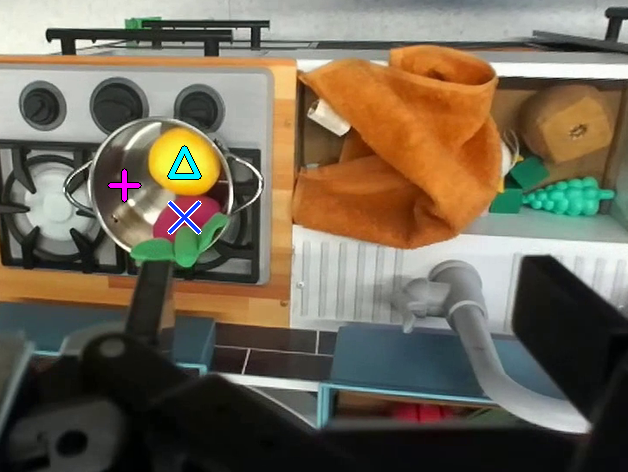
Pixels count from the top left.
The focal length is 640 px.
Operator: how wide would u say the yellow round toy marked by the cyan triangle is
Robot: 6.2cm
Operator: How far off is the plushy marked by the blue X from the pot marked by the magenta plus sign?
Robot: 7.5cm
